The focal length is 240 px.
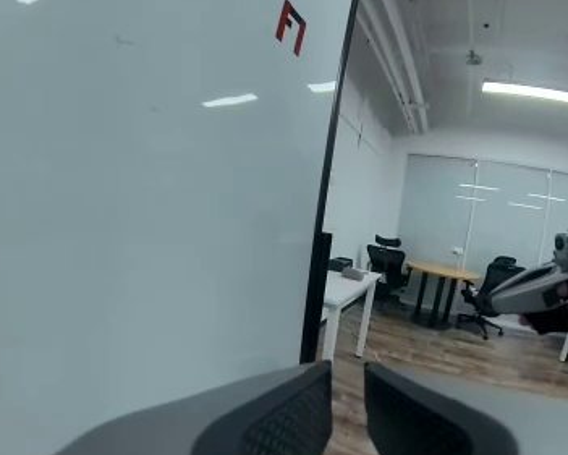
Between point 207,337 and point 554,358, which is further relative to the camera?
point 554,358

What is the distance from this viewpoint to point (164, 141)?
0.18 meters

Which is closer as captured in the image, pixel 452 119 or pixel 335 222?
pixel 335 222

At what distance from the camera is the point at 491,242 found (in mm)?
2625

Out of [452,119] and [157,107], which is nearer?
[157,107]

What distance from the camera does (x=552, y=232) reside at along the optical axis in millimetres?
2144

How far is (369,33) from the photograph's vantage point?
5.517 ft

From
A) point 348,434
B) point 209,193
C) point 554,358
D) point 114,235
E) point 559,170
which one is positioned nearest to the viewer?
point 114,235

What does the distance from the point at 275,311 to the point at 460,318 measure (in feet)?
11.71

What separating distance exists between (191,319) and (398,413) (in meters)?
0.20

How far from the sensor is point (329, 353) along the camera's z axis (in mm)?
1289

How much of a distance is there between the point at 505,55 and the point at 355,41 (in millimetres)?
1898

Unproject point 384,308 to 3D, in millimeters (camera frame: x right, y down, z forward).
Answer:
(1377, 1142, 3099)

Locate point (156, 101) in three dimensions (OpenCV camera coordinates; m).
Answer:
(-0.094, -0.090, 0.164)

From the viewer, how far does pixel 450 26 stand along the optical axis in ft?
6.24

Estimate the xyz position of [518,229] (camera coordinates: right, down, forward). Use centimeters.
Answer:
(321.5, -3.2, 242.9)

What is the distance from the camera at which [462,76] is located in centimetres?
257.7

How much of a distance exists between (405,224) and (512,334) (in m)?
2.22

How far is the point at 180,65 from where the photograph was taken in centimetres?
17.1

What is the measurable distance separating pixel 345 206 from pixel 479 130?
99.12 inches

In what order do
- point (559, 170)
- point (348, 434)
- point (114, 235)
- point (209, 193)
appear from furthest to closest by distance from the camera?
1. point (559, 170)
2. point (348, 434)
3. point (209, 193)
4. point (114, 235)

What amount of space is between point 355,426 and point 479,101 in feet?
14.29

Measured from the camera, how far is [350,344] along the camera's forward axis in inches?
84.21
